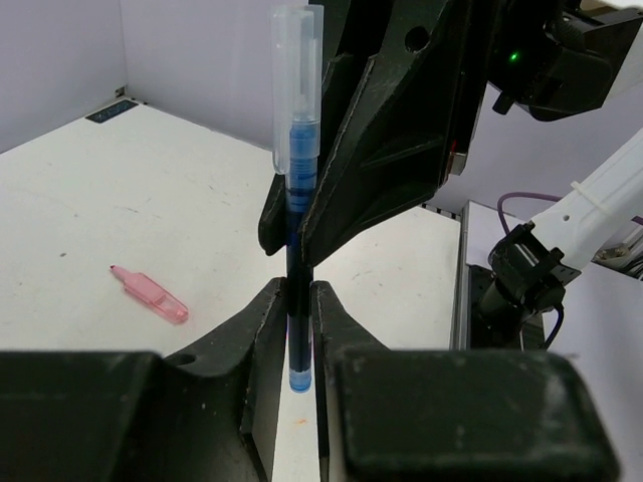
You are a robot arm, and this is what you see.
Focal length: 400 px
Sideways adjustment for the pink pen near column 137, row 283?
20.1 cm to the left
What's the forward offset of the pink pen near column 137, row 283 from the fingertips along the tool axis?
17.1 cm
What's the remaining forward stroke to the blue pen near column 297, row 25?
2.2 cm
